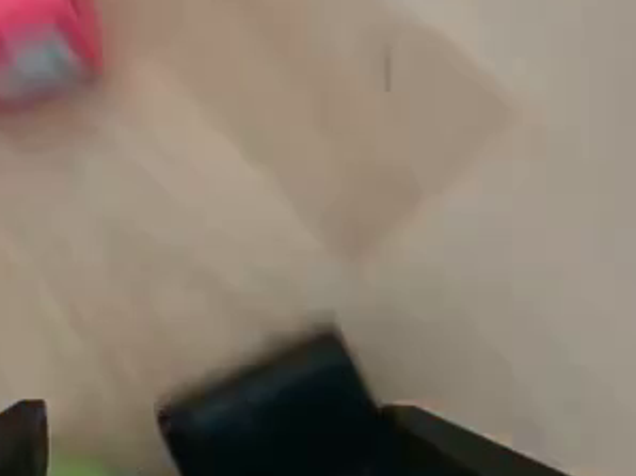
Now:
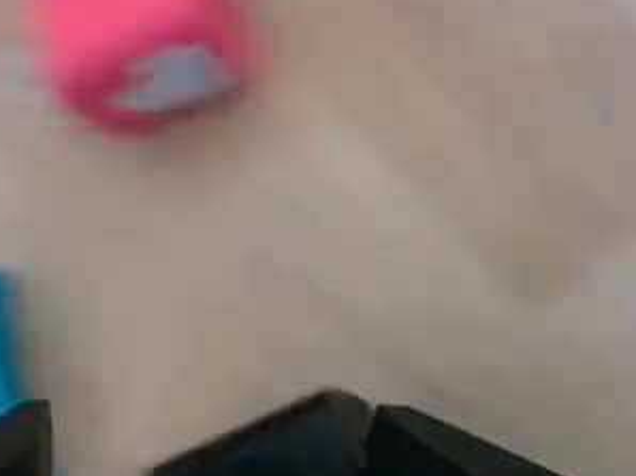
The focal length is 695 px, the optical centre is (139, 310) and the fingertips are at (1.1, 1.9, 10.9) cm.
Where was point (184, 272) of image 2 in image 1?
[54, 248]
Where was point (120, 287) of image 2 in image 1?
out of view
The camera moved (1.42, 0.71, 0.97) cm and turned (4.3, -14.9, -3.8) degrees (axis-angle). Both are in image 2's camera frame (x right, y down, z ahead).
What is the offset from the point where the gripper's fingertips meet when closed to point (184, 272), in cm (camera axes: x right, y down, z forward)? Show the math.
Match in image 1: (54, 248)
Lens distortion: small
Without the rotation = (54, 248) rotated by (-4.3, 14.9, 3.8) degrees = (238, 301)
Shift in x = 238 - 184 = 54 px
Pixels from centre = 238 - 139 = 99 px
Depth = (focal length * move right - pixels from centre * move ahead) / shift = (695 * 1.42 - 99 * 0.97) / 54 = (986.9 - 96.03) / 54 = 890.87 / 54 = 16.5 cm
Right of the camera = (x - centre x) * depth / focal length = (184 - 139) * 16.5 / 695 = 1.1 cm
Down from the camera = (y - centre y) * depth / focal length = (272 - 310) * 16.5 / 695 = -0.9 cm
Offset = (right, down, depth) - fingertips = (1.1, -0.9, 16.5) - (1.1, 1.9, 10.9) = (0.0, -2.8, 5.6) cm
Would the fingertips close on that exact spot? no
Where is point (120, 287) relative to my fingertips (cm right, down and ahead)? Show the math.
Match in image 1: out of view, so can't triangulate
Estimated depth ~ 17.7 cm
Right of the camera = (x - centre x) * depth / focal length = (120 - 139) * 17.7 / 695 = -0.5 cm
Down from the camera = (y - centre y) * depth / focal length = (287 - 310) * 17.7 / 695 = -0.6 cm
Offset = (right, down, depth) - fingertips = (-0.5, -0.6, 17.7) - (1.1, 1.9, 10.9) = (-1.6, -2.5, 6.8) cm
Would the fingertips close on that exact spot? no
